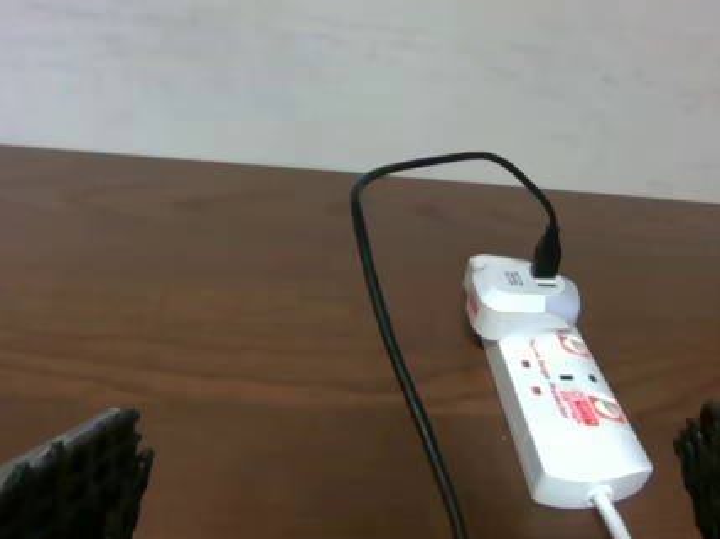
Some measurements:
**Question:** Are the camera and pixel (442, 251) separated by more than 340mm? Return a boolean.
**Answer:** True

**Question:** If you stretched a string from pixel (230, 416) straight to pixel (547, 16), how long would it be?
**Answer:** Around 479mm.

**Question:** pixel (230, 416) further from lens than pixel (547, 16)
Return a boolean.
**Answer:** False

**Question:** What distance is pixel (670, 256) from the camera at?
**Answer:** Around 496mm.

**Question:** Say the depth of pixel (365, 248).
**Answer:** Around 466mm.

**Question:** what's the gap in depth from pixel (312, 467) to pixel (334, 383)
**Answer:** Around 51mm.

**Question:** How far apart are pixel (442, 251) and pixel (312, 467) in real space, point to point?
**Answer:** Around 244mm.

